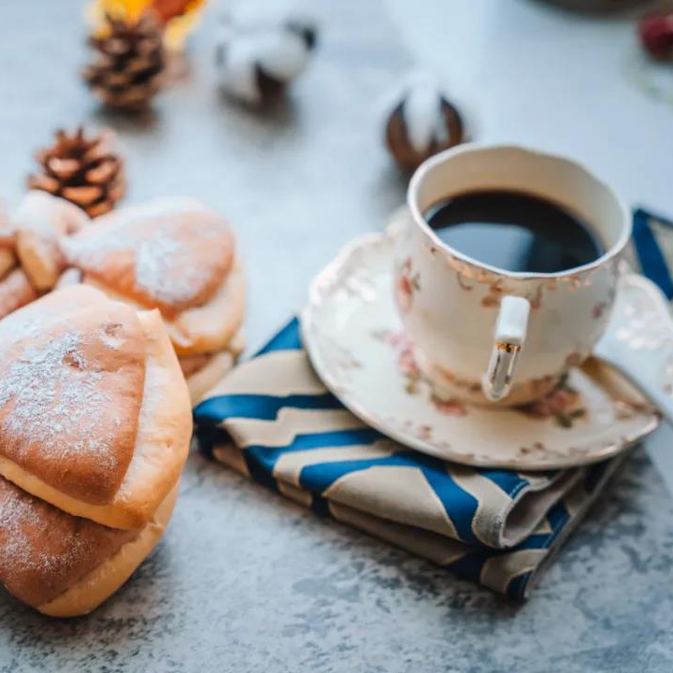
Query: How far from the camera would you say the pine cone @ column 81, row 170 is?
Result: approx. 60.1 centimeters
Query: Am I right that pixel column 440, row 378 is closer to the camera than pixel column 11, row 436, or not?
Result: no
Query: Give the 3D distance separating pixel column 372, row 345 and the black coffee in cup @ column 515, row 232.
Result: approx. 6.8 centimeters
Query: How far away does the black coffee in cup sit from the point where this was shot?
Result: approx. 50.7 centimeters
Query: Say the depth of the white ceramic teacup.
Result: approx. 46.1 centimeters
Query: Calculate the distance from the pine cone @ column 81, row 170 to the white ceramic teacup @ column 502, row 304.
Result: approx. 21.2 centimeters
